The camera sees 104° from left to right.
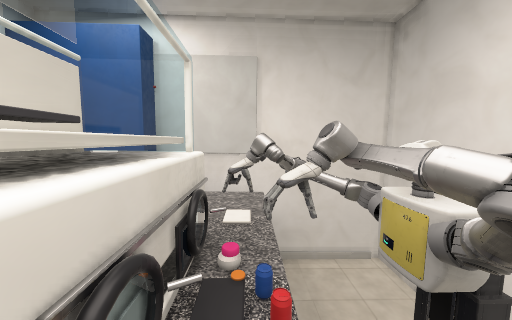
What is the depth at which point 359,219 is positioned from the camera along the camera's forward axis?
2.408m

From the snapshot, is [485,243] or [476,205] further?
[485,243]

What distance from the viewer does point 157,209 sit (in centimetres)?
54.4

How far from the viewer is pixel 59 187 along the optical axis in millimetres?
273

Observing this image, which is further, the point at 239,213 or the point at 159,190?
the point at 239,213

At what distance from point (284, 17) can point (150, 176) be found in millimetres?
2328

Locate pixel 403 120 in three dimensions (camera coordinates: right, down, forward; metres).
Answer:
(1.512, -0.405, 2.075)

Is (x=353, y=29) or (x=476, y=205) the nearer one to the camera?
(x=476, y=205)

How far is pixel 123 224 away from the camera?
0.397 metres

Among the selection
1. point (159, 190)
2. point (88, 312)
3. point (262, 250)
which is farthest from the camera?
point (262, 250)

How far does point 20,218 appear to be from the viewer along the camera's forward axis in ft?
0.714

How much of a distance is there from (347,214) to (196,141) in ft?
6.381

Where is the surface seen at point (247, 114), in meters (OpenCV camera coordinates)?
(-0.094, -0.501, 2.227)

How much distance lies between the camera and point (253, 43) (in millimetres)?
2177

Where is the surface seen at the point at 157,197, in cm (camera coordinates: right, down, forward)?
(-26.4, 10.1, 54.3)

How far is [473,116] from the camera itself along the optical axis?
142.6cm

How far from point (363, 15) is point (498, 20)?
3.597ft

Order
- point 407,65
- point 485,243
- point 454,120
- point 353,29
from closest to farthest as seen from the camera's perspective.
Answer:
point 485,243 < point 454,120 < point 407,65 < point 353,29

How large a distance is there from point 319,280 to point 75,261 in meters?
2.245

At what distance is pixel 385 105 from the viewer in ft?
7.502

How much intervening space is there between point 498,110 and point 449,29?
790 mm

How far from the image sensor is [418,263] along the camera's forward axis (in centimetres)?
64.9

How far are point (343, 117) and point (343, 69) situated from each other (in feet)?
1.713
